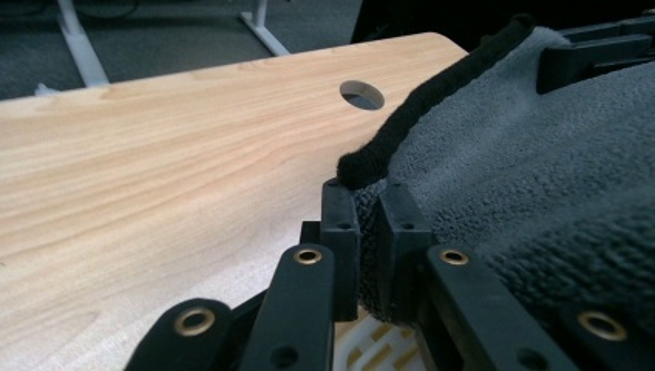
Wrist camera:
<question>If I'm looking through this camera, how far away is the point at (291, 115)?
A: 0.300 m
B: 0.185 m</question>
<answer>A</answer>
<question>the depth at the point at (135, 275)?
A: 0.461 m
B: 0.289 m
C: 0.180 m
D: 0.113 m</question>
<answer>C</answer>
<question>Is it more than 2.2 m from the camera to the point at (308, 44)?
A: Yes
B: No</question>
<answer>B</answer>
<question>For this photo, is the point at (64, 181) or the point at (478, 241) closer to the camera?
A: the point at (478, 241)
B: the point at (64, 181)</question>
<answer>A</answer>
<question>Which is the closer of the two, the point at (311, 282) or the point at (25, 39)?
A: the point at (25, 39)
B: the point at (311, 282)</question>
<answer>B</answer>
